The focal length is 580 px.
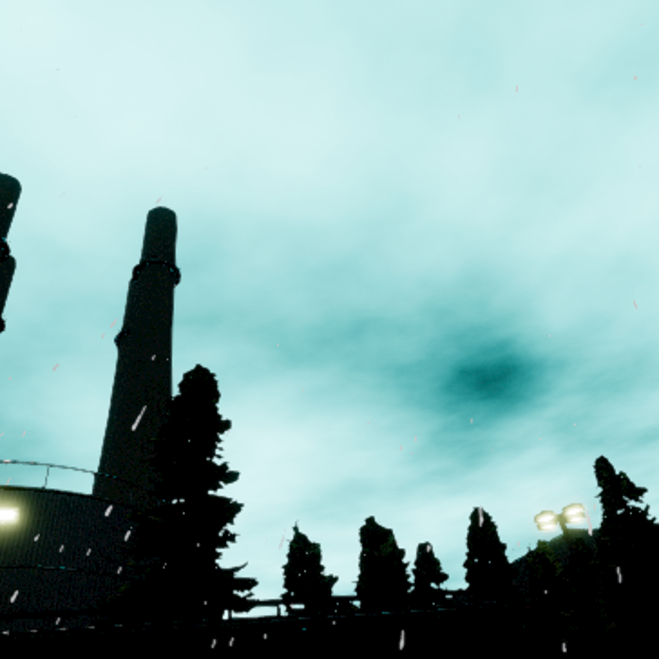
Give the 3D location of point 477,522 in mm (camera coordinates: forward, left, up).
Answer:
(41739, -10285, -13206)

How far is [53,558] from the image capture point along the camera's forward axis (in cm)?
2475

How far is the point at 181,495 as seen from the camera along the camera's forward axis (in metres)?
24.3

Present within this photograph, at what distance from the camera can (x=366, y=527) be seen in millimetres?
44745

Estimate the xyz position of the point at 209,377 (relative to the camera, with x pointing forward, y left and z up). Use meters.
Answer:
(27.05, 5.49, -2.09)

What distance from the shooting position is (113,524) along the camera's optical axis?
89.6ft

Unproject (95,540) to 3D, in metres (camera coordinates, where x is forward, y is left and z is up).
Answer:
(26.30, 10.04, -8.91)

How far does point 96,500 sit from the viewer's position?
1069 inches

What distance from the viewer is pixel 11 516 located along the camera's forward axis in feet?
59.9

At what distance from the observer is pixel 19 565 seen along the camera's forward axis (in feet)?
78.4

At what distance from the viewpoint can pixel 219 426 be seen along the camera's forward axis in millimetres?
26628

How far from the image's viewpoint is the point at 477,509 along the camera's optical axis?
4277cm
